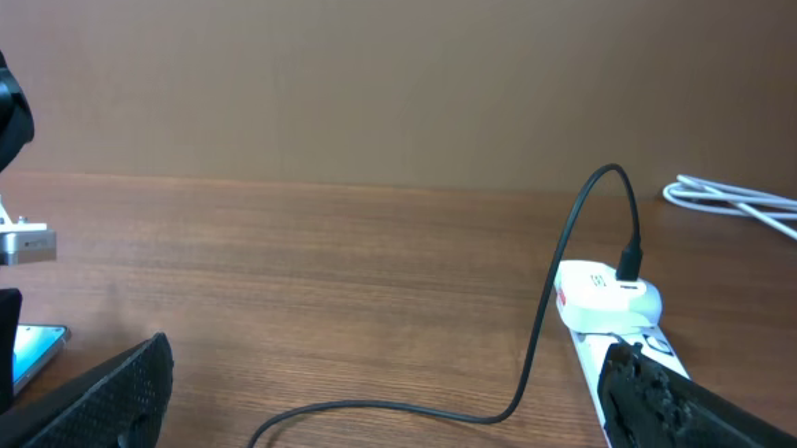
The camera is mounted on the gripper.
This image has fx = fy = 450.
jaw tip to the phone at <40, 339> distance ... 0.371 m
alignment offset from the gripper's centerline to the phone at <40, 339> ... left: 0.270 m and down: 0.168 m
